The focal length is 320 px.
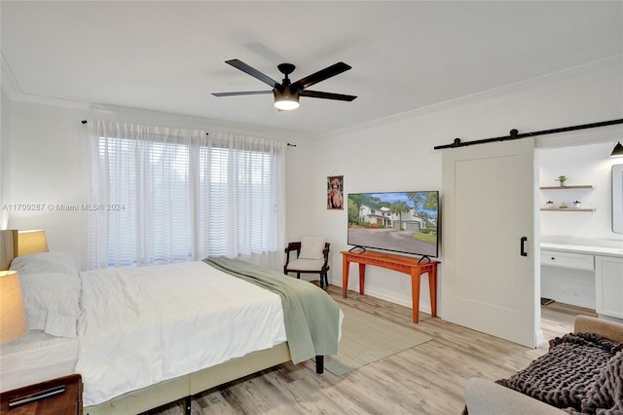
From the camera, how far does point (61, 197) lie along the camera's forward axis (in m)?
3.80

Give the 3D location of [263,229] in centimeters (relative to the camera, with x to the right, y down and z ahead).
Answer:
(-79, 36, 520)

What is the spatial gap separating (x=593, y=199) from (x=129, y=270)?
593 centimetres

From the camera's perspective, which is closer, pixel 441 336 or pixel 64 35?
pixel 64 35

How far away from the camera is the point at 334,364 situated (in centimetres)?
285

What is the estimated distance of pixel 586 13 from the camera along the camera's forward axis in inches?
80.5

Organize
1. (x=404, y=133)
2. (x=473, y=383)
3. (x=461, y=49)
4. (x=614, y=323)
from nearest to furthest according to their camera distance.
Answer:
1. (x=473, y=383)
2. (x=614, y=323)
3. (x=461, y=49)
4. (x=404, y=133)

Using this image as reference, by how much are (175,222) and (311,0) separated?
3457 mm

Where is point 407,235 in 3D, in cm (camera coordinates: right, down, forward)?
(126, 36, 417)

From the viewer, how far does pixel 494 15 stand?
2.06 m

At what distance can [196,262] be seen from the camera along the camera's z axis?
3920mm

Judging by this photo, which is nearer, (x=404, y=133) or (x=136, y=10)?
(x=136, y=10)

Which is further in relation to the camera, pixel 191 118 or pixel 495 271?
pixel 191 118

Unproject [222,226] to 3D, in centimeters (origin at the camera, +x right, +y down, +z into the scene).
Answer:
(-135, 29, 481)

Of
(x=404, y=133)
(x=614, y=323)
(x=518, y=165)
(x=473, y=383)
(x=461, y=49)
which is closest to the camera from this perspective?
(x=473, y=383)

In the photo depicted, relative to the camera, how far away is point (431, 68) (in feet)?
9.50

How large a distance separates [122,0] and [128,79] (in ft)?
4.58

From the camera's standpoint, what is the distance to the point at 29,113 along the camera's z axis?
11.9 ft

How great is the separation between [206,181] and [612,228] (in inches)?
218

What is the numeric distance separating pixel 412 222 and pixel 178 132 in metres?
3.40

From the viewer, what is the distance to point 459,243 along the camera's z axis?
3.76 m

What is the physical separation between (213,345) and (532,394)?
1.81 meters

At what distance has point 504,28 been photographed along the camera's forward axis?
222cm
